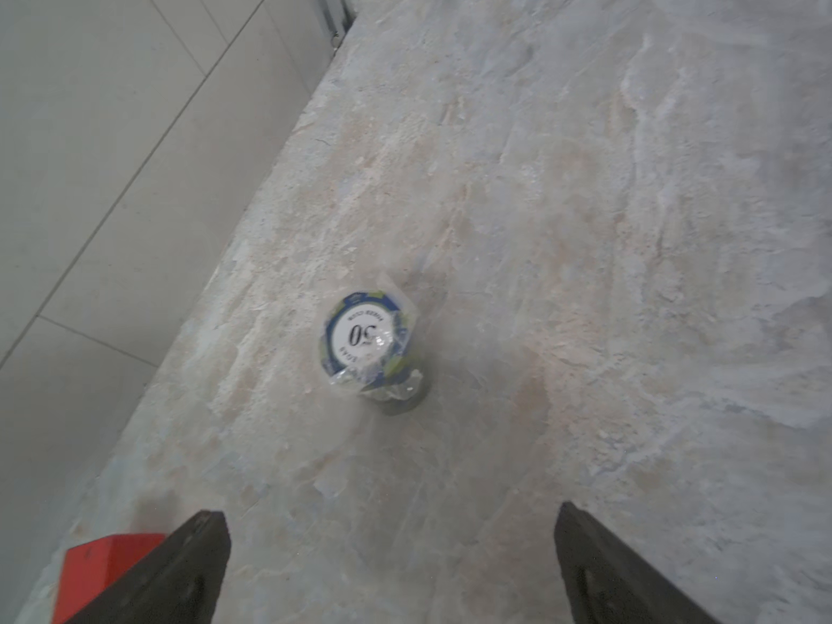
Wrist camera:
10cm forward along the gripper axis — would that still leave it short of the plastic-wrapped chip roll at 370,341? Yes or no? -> no
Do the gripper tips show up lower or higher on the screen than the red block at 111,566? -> higher
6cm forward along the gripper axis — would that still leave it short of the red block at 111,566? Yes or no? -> no
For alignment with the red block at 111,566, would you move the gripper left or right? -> left
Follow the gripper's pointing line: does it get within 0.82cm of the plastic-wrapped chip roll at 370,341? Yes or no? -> no
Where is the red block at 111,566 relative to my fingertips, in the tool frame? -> 12.2cm left, 7.2cm down and 3.0cm forward
